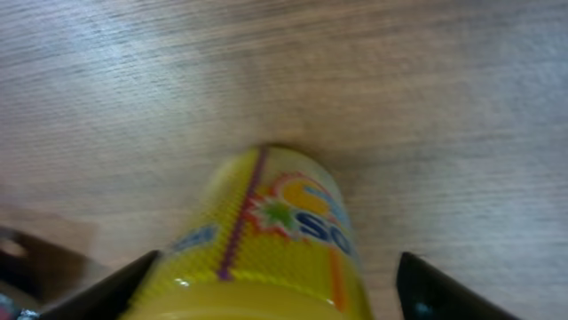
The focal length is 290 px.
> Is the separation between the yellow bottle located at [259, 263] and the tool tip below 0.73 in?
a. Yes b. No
b.
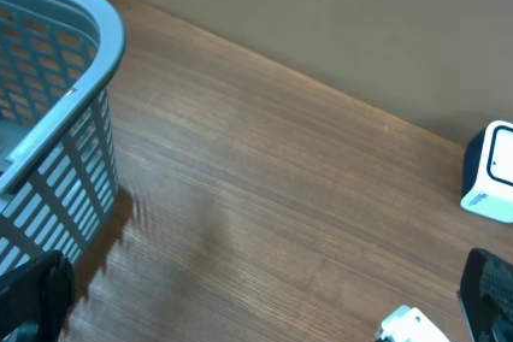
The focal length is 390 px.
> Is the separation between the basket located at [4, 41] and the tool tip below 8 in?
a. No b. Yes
a.
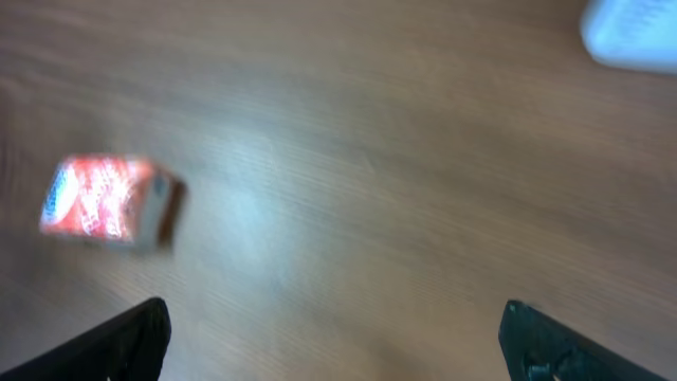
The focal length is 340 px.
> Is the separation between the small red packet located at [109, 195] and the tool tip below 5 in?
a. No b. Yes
a.
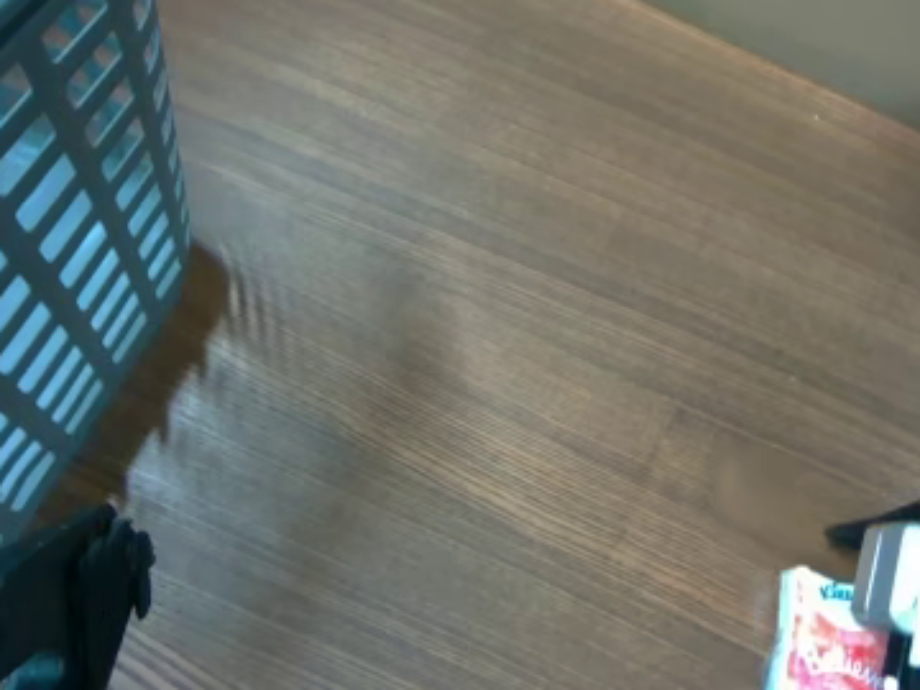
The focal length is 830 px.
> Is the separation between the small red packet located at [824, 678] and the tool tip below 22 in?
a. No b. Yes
b.
